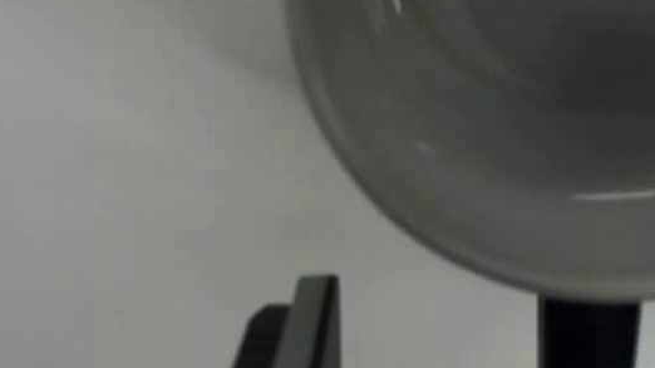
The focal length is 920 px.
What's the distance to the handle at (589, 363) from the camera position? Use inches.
6.4 in
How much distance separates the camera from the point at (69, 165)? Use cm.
24.8 cm
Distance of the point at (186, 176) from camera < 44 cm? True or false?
True
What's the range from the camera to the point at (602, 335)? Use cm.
16.3 cm
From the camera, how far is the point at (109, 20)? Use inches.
9.1 in
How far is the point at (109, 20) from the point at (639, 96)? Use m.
0.128 m
